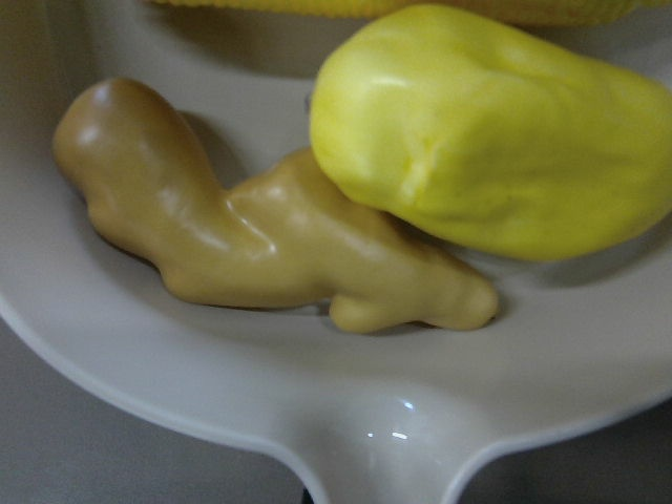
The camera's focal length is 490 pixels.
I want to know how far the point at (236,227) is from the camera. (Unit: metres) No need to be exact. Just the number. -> 0.13
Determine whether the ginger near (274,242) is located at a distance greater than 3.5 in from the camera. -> Yes.
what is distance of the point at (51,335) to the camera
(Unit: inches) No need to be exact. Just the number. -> 4
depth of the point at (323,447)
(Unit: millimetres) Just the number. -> 107
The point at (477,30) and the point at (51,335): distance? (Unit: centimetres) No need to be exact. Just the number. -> 12
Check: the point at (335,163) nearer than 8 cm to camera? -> No.
